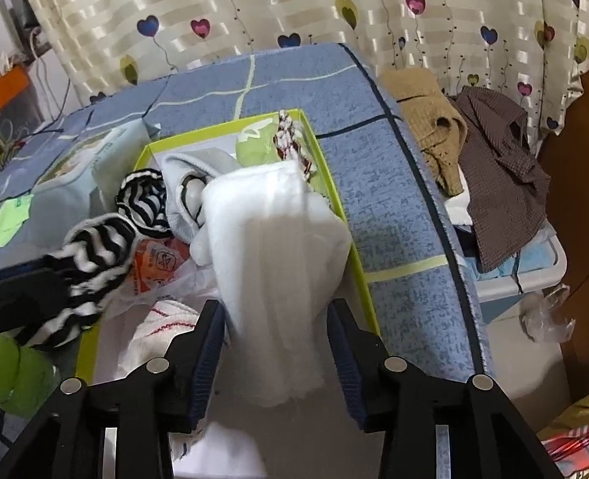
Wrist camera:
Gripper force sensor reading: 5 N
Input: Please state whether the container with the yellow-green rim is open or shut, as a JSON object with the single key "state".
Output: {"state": "open"}
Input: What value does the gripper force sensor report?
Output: 5 N
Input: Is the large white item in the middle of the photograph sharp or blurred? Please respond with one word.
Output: Blurred
Input: How much more depth does the surface at (x=515, y=280) have than the surface at (x=139, y=305)? Roughly is fine.
Output: Roughly 33 cm.
Input: I want the one farther from the camera, the orange packet located at (x=157, y=264) or the surface at (x=418, y=172).
Output: The surface at (x=418, y=172) is deeper.
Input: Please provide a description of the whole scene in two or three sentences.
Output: A container with a yellow-green rim stands on a blue fabric surface and holds several soft items, including white, grey and black-and-white striped ones, together with a small orange packet. Dark gripper fingers extend into the view from the lower edge. Brown fabric items lie to the right, and a pale cloth printed with colourful hearts hangs in the background.
Input: what depth is the folded white cloth located at (x=279, y=250) at
Roughly is fine.
Output: The camera is 11 cm from the folded white cloth located at (x=279, y=250).
Input: Calculate the distance from the surface at (x=223, y=218) to the orange packet located at (x=157, y=264). Roughly is fine.
Output: About 8 cm.
